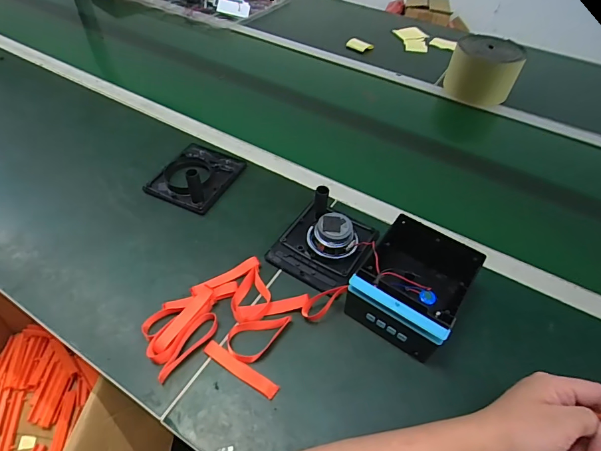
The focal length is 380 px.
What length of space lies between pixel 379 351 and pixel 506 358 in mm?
169

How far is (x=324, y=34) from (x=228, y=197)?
2.389 feet

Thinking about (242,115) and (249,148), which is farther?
(242,115)

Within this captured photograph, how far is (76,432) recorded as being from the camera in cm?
46.8

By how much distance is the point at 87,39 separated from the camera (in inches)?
60.29

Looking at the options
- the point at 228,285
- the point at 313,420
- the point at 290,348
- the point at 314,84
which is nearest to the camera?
the point at 313,420

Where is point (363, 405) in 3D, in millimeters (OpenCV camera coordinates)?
(71, 202, 424)

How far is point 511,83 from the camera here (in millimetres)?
852

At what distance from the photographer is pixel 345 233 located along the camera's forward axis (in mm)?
529

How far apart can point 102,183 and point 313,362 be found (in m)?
0.47

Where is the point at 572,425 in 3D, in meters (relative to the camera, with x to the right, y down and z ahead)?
(0.235, 0.172, 0.325)

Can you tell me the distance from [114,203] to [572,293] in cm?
70.3

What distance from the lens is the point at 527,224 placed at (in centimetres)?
78.6

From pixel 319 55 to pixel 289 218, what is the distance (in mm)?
676

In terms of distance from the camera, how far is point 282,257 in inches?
21.32

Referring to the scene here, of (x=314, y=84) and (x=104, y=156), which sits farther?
(x=314, y=84)

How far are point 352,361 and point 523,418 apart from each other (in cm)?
17.6

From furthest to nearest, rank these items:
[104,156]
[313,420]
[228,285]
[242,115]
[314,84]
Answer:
[242,115]
[314,84]
[104,156]
[228,285]
[313,420]

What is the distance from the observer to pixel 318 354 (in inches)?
17.47

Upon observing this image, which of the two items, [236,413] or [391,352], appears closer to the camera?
[236,413]

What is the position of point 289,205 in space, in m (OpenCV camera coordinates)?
(-0.017, -0.031, 0.596)

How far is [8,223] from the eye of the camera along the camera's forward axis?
56.8 centimetres

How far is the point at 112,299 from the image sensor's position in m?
0.50
